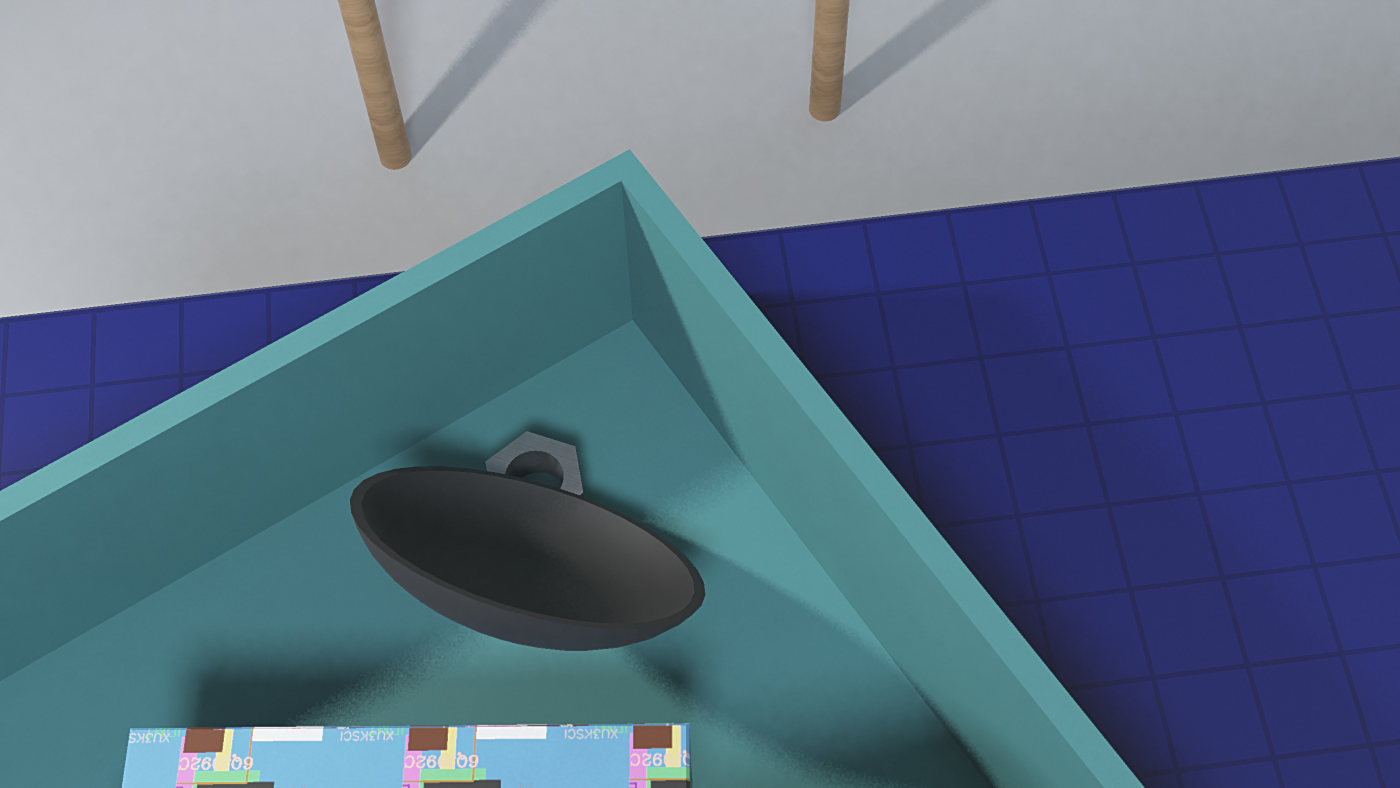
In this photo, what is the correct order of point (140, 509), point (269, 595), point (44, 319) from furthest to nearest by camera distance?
point (44, 319)
point (269, 595)
point (140, 509)

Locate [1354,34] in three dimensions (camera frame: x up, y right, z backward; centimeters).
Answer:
(32.5, 59.1, -174.2)

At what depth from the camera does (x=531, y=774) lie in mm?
461

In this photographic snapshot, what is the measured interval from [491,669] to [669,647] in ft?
0.16

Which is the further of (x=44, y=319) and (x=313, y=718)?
(x=44, y=319)

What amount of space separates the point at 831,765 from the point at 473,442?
0.462 ft

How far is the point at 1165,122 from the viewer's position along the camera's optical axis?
1.70 meters

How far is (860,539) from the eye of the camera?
499 mm

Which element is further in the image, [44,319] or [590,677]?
[44,319]

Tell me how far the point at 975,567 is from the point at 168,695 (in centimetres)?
22.6

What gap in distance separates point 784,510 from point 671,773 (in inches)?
4.23

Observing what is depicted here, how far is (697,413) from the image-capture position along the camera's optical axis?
1.859ft

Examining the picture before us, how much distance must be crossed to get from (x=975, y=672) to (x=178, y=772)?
7.64 inches

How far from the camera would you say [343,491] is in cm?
55.6

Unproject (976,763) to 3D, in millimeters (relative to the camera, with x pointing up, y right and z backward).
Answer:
(-98, 73, -511)

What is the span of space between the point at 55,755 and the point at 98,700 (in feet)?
0.06

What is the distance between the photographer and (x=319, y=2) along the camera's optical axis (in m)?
1.77

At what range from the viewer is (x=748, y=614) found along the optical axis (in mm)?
536

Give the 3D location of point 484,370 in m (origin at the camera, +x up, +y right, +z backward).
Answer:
(0.007, -0.062, -0.554)

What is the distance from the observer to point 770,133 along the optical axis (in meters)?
1.70

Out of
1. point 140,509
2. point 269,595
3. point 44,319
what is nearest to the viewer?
point 140,509

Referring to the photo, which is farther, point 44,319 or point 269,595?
point 44,319

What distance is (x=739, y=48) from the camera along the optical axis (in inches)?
68.63
